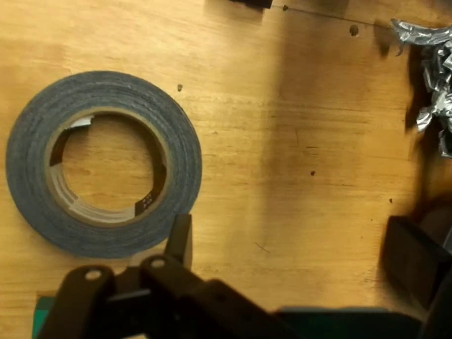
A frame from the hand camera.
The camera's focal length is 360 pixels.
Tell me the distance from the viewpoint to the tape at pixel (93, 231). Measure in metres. 0.249 m
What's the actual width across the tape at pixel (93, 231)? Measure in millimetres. 126 mm
